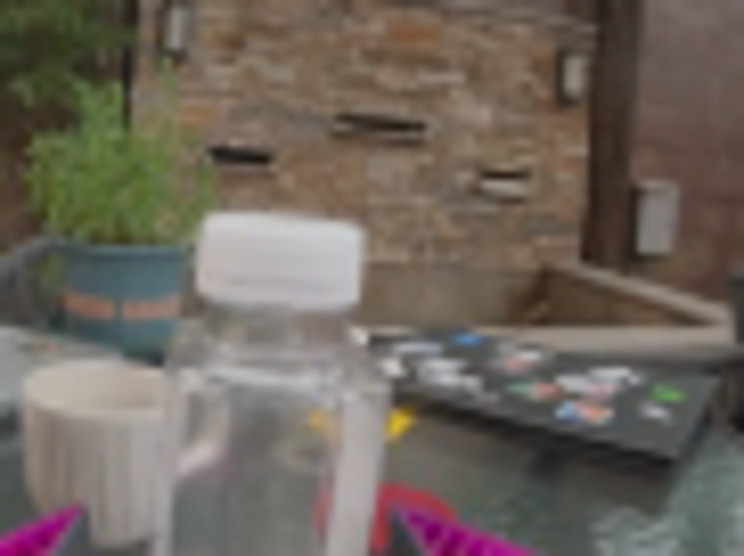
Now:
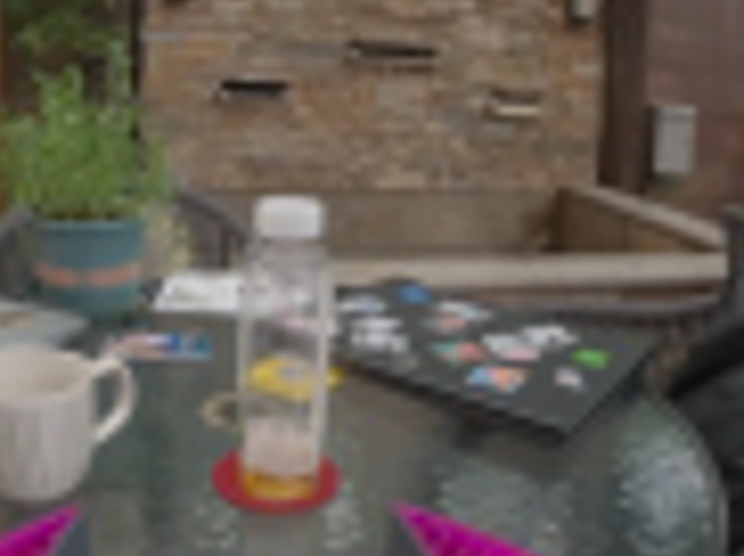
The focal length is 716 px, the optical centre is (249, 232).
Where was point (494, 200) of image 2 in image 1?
[477, 276]
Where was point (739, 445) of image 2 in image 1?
out of view
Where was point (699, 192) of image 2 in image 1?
[680, 269]
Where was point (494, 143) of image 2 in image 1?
[479, 219]
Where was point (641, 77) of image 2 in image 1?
[626, 156]
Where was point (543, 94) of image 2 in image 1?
[530, 171]
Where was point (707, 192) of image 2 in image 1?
[689, 269]
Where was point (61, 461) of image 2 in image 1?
[147, 488]
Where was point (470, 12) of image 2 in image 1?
[460, 87]
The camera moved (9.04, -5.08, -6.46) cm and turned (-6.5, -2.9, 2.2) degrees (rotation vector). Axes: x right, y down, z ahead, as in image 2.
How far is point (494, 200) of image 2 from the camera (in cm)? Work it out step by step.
Same point in image 1: (477, 276)
Lens distortion: too large to triangulate
Depth ~ 362.2 cm
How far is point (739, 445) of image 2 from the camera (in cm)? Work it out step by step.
Same point in image 1: out of view, so can't triangulate
Depth ~ 56.6 cm
